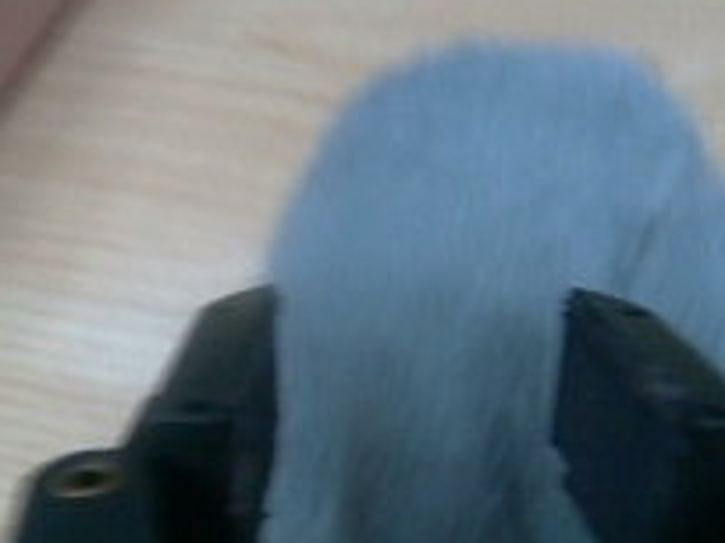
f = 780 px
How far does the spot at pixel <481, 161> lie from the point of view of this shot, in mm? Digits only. 214
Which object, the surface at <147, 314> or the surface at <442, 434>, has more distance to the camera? surface at <147, 314>
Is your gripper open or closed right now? My gripper is open, with a wide gap between its fingers.
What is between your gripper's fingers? A soft blue-grey fabric item
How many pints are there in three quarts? There are six pints in three quarts.
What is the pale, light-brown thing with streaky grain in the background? It is a wooden or wood-look surface.
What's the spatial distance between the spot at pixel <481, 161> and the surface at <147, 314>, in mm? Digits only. 103
